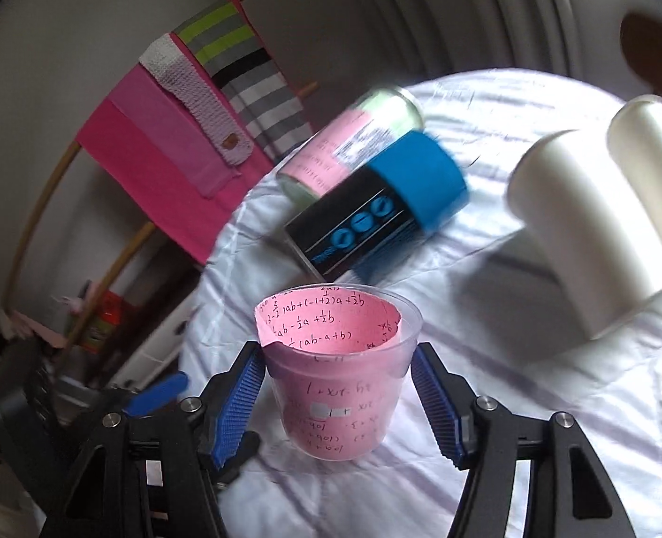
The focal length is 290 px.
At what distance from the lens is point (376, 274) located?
0.173m

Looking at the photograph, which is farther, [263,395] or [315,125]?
[315,125]

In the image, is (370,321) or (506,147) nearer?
(370,321)

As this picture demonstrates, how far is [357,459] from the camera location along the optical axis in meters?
0.132

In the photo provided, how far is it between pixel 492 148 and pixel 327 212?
161 millimetres

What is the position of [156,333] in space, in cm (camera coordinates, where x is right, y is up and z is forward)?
(-83.5, -30.1, 117.8)

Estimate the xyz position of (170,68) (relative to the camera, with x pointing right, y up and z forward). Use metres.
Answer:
(-0.512, 0.637, 0.648)

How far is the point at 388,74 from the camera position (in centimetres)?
108.6

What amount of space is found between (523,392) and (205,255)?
1.112 m

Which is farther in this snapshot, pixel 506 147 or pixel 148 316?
pixel 148 316

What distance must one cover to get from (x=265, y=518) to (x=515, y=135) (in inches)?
13.86

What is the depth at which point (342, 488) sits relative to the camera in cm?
12.5

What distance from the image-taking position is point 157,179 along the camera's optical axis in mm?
836

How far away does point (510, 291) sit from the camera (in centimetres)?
14.2

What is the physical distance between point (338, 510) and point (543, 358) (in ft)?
0.445

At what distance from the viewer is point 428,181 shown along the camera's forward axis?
0.155 metres

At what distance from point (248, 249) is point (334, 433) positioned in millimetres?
226

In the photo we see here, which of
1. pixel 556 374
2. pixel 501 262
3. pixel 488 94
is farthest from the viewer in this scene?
pixel 488 94

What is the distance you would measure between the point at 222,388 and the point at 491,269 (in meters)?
0.155

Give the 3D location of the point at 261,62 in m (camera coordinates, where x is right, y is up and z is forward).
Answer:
(-0.233, 0.680, 0.754)

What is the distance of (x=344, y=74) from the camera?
1.025m

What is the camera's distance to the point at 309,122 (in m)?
0.969

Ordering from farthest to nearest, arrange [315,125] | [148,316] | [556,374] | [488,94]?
[148,316]
[315,125]
[488,94]
[556,374]
